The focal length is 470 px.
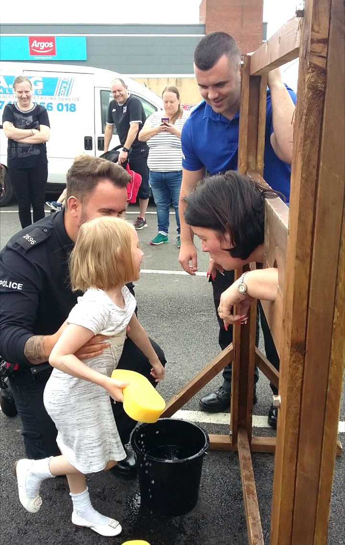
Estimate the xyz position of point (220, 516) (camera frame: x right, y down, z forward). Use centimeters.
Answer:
(22, 112, 219)

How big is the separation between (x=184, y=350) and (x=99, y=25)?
19.1m

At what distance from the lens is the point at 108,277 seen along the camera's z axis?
184 centimetres

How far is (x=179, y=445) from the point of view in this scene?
229cm

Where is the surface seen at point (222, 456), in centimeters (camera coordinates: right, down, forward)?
(27, 102, 262)

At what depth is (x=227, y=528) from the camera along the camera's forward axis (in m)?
2.12

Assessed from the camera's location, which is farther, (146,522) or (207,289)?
(207,289)

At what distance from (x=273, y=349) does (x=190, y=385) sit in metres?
0.52

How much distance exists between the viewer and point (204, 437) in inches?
84.4

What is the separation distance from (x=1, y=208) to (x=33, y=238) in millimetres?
7323

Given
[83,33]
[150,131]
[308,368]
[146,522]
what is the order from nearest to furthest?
[308,368] → [146,522] → [150,131] → [83,33]

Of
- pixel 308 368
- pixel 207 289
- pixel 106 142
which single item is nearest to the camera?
pixel 308 368

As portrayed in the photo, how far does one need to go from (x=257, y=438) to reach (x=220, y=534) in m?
0.65

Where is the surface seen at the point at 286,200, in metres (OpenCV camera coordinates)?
(0.55, -0.35, 2.31)

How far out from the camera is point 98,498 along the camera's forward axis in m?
2.30

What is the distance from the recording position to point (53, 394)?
191cm

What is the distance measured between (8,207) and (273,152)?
7.76 meters

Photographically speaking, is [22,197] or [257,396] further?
[22,197]

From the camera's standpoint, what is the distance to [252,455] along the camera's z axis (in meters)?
2.61

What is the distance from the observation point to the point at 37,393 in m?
2.16

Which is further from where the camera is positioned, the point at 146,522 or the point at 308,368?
the point at 146,522

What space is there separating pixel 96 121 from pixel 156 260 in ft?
11.3

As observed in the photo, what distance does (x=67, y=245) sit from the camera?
226 cm
